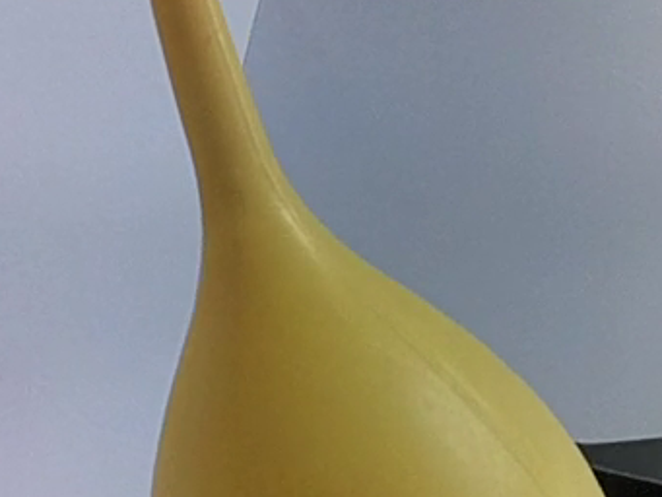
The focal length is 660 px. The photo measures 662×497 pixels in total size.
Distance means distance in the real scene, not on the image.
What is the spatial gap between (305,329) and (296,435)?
12 millimetres

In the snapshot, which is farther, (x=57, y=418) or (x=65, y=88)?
(x=57, y=418)

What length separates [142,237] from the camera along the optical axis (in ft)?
2.519

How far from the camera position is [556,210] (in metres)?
0.722

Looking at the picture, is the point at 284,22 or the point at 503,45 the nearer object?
the point at 503,45

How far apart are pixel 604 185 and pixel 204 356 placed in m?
0.708

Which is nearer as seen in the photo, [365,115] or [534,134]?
[534,134]

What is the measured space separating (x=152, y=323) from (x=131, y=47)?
1.124 ft

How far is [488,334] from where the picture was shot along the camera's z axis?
0.757 metres

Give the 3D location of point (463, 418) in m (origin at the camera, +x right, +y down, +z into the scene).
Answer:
(0.014, 0.019, 0.069)

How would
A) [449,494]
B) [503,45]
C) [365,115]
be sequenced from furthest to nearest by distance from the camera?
[365,115], [503,45], [449,494]

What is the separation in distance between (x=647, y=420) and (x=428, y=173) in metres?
0.393

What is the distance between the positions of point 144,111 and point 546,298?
19.86 inches

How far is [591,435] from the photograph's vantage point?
714 millimetres

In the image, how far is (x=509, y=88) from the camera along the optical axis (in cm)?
73.6

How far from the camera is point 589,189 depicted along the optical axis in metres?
0.707

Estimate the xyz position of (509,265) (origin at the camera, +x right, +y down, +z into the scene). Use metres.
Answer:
(0.206, 0.019, 0.745)

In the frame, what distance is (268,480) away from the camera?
0.066 meters

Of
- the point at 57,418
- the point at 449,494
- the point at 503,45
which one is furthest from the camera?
the point at 503,45

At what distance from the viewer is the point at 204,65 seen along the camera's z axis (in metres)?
0.079

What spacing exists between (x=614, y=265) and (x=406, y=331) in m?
0.697

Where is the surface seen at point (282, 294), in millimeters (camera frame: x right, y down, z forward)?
(-5, 5, 74)

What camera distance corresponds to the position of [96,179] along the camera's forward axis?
0.672 meters
